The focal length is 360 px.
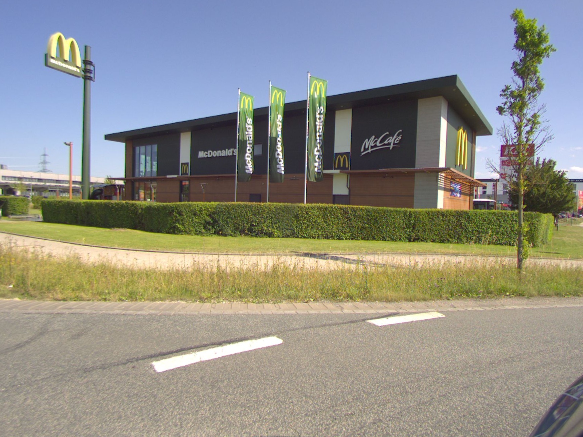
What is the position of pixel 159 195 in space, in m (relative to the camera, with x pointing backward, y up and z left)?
(-41.12, 2.52, 15.19)

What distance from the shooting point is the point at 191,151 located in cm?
3768

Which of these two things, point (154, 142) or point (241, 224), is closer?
point (241, 224)

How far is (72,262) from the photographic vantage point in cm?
808

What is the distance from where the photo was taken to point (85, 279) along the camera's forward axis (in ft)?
21.5

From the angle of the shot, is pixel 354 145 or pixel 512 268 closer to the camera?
pixel 512 268

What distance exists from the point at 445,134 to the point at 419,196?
4.27 m

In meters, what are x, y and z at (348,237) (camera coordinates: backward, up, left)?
(-17.21, -0.86, -2.68)

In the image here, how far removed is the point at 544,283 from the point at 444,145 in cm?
1813

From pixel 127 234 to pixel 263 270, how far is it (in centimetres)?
1045

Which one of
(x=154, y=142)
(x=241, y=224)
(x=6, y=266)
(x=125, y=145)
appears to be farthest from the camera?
(x=125, y=145)

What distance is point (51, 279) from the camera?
6.61 metres

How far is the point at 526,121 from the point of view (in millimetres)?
8902

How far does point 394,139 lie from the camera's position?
2498 cm

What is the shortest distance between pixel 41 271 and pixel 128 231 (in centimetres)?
1057

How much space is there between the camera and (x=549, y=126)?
326 inches

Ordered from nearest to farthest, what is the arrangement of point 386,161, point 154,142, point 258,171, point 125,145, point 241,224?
point 241,224 < point 386,161 < point 258,171 < point 154,142 < point 125,145

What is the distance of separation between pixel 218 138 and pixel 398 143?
18113 millimetres

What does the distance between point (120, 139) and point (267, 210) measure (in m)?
35.9

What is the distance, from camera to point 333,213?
17.0 m

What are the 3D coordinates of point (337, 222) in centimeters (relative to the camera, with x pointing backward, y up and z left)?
(-1708, -18, -216)

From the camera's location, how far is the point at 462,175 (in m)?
26.2

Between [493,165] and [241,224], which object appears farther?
[241,224]
